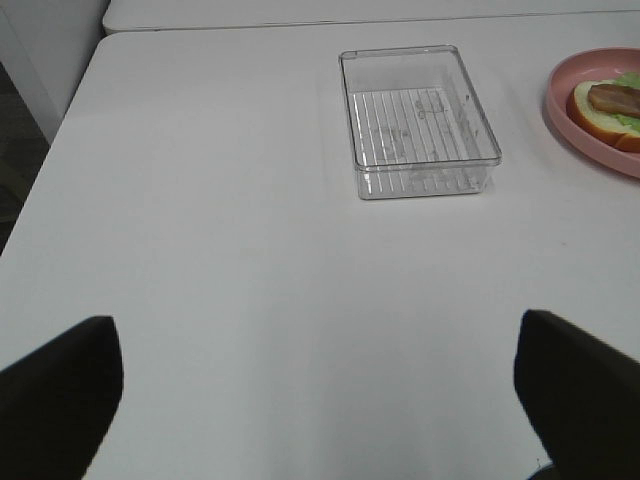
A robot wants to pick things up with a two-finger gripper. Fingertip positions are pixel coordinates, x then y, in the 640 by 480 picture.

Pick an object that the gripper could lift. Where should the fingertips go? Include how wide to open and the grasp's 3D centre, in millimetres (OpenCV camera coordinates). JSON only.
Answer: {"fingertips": [[337, 133], [360, 132]], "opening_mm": 25, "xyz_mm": [33, -91, 525]}

